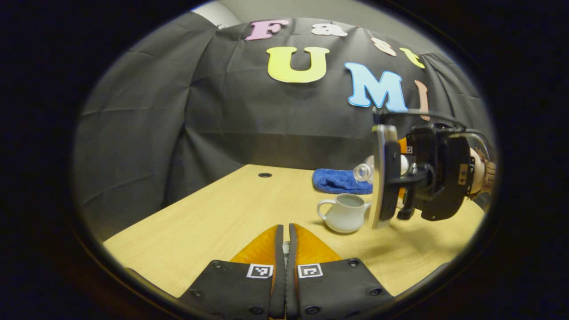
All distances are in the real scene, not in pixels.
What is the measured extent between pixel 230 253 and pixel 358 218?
24.4cm

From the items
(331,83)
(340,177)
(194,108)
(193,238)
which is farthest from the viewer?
(194,108)

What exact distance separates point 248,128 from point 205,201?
464mm

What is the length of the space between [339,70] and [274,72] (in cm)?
34.7

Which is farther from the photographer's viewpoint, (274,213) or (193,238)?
(274,213)

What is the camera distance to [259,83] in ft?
1.977

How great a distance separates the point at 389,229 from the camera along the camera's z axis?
0.226 meters

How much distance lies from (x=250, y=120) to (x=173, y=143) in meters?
0.475

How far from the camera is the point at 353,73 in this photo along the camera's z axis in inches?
21.49

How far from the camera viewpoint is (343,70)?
55.3 centimetres

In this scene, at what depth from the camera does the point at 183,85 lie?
0.561 m

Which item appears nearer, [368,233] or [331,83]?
[368,233]

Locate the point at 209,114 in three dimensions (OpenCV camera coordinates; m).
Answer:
(-0.408, -0.305, 0.653)

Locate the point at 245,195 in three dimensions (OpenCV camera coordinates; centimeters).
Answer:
(-11.2, 10.4, 39.3)

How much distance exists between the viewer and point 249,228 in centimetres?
24.6

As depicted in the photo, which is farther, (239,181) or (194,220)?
(239,181)

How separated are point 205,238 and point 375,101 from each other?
891 mm

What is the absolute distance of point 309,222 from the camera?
285 millimetres

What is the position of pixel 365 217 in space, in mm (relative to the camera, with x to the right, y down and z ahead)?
(204, 153, 290)

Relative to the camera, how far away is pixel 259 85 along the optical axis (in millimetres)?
606

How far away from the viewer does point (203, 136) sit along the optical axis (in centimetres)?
68.8

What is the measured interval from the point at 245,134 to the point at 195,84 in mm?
520

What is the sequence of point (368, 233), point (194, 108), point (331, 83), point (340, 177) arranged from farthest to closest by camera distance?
point (194, 108) > point (331, 83) > point (340, 177) > point (368, 233)
